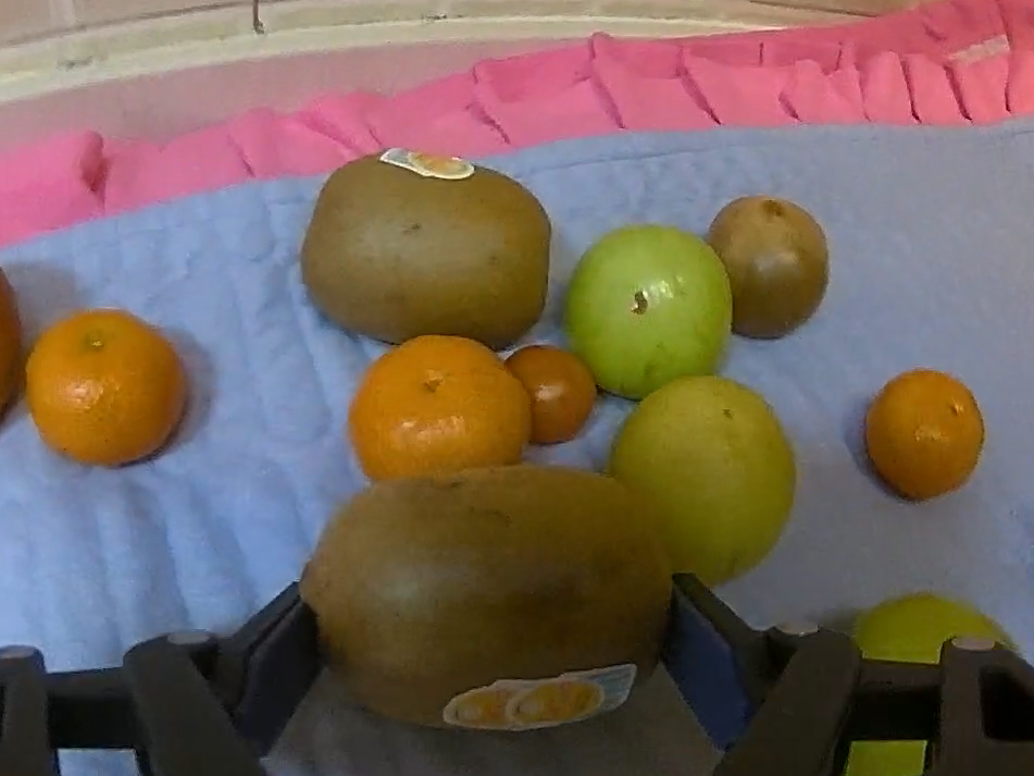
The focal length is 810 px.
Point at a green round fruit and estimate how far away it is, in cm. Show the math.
Position in the image: (701, 447)
Opposite edges: (656, 391), (766, 555)
Apparent size = √((766 - 656)² + (555 - 391)²) = 197 px
Actual size ≈ 4.4 cm
Depth = focal length · actual size / apparent size = 810 · 4.4 / 197 = 18.1 cm
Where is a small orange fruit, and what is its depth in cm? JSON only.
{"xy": [103, 379], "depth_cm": 16.7}
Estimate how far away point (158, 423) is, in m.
0.18
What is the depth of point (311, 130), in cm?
27.4
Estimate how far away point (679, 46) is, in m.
0.34
